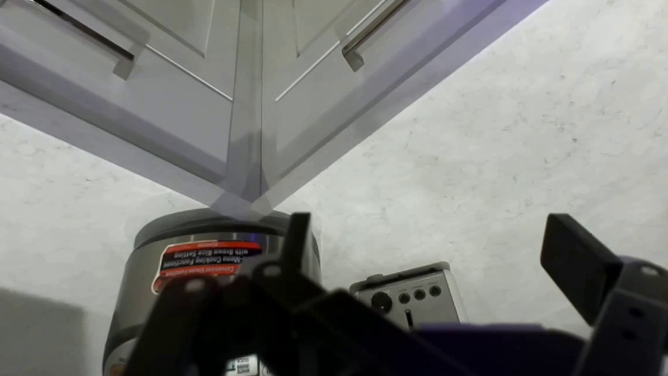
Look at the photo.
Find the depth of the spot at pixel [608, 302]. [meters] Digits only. 0.093
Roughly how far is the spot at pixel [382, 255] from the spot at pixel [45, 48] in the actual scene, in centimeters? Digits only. 46.8
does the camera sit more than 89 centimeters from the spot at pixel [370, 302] Nope.
